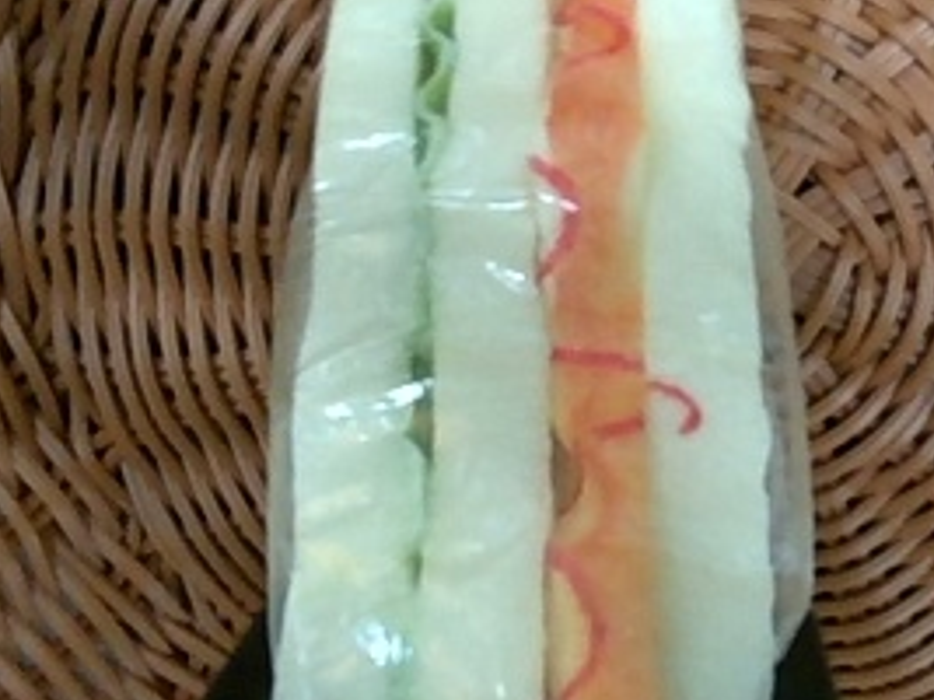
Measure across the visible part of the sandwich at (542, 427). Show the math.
Real size ≈ 5.5 cm
Edge pixels: (273, 417), (801, 437)
Size in the image = √((801 - 273)² + (437 - 417)²) = 528 px
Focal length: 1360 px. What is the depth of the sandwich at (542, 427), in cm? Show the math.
Distance from the camera = focal length × real size / size in the image = 1360 × 5.5 / 528 = 14.2 cm
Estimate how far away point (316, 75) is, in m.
0.208
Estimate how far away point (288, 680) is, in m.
0.130
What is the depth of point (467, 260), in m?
0.144
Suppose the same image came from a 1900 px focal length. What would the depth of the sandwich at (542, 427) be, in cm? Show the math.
Distance from the camera = focal length × real size / size in the image = 1900 × 5.5 / 528 = 19.8 cm
